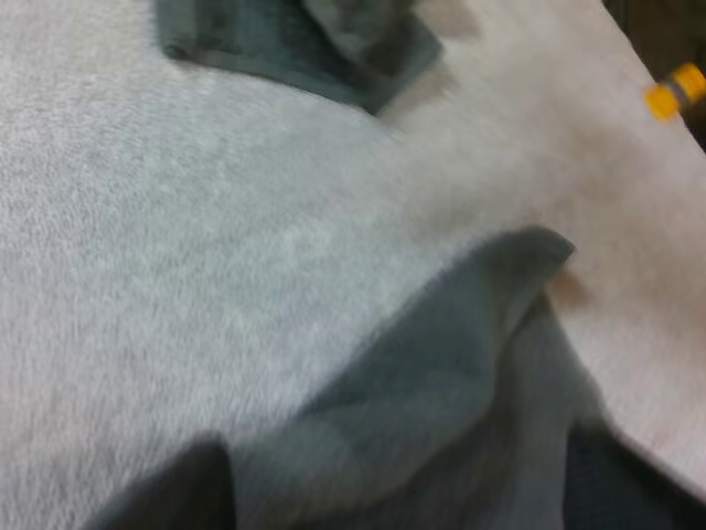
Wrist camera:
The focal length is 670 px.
Question: Measure the straight-line distance from the spot at x=542, y=494 to the spot at x=541, y=289. Use cm. Leave out the unit.
Answer: 10.9

Question: Give the depth of the towel @ x=441, y=387 relative to the camera. Use cm. Leave out the unit.
Answer: 29.5

Question: depth from camera for the spot at x=553, y=424
Use cm. Leave out the unit.
Answer: 32.4

